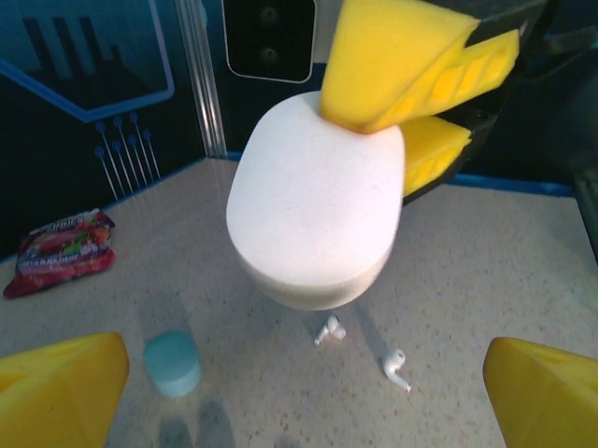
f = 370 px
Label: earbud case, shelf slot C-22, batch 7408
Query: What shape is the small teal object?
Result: The small teal object is a short cylinder.
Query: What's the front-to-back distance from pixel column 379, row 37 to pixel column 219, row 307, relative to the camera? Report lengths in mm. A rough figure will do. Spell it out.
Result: Two hundred ninety-nine millimetres.
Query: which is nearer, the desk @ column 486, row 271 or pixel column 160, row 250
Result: The desk @ column 486, row 271.
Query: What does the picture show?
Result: A yellow gripper holds a rounded white object above a speckled grey surface with two white earbuds, a small teal object and a shiny red packet on it.
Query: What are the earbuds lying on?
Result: The earbuds are lying on the speckled grey surface.
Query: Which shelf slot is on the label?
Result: The label gives shelf slot C-22.
